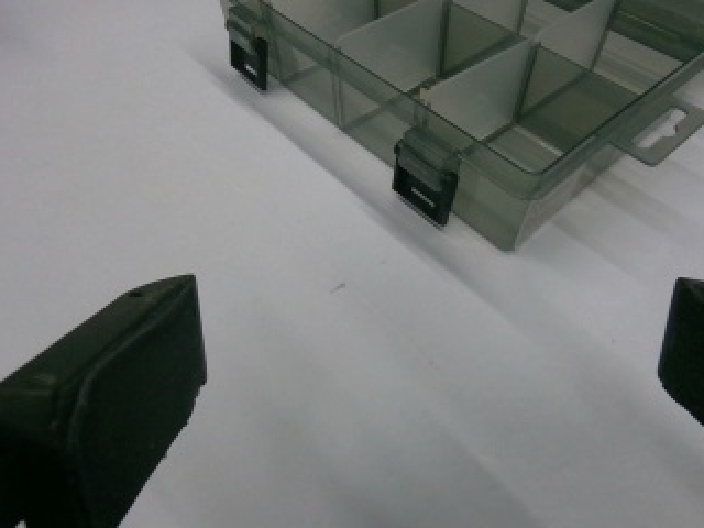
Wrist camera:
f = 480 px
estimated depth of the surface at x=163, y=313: 78 mm
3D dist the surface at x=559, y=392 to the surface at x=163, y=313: 119 mm
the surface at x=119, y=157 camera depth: 216 mm
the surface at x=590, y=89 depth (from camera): 177 mm
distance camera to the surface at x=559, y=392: 143 mm
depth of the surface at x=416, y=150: 166 mm
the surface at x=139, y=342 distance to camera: 71 mm
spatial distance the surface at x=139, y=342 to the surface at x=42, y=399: 16 mm
